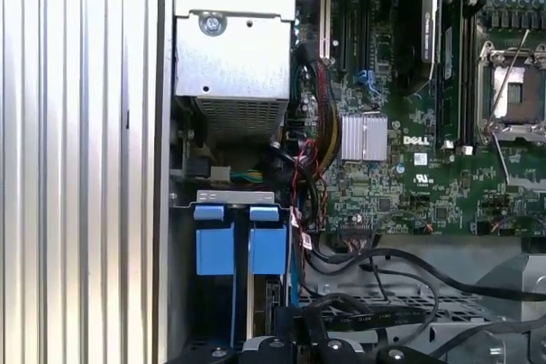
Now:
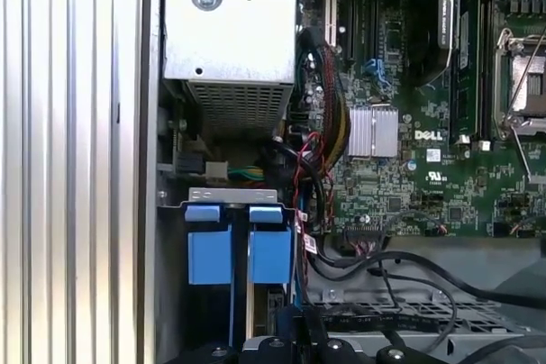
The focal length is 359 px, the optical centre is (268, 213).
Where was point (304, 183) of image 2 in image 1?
[299, 185]
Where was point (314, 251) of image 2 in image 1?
[310, 248]
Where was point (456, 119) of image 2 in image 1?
[441, 125]
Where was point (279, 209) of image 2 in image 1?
[276, 209]
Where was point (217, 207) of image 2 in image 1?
[221, 207]
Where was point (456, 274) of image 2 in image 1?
[441, 269]
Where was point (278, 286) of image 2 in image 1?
[276, 277]
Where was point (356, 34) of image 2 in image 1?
[348, 47]
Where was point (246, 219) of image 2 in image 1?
[246, 218]
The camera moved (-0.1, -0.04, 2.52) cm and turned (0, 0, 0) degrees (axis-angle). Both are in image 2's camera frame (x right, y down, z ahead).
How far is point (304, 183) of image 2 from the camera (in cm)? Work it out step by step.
Same point in image 1: (299, 185)
Lens distortion: small
Without the rotation = (299, 185) rotated by (0, 0, 0) degrees = (299, 185)
Disparity in x = 299 - 304 = -5 px, too small to triangulate
Depth ≈ 27.1 cm
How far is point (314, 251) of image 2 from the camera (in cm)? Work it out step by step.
Same point in image 1: (310, 248)
Lens distortion: small
Without the rotation = (310, 248) rotated by (0, 0, 0) degrees = (310, 248)
Disparity in x = 310 - 314 = -4 px, too small to triangulate
Depth ≈ 27.5 cm
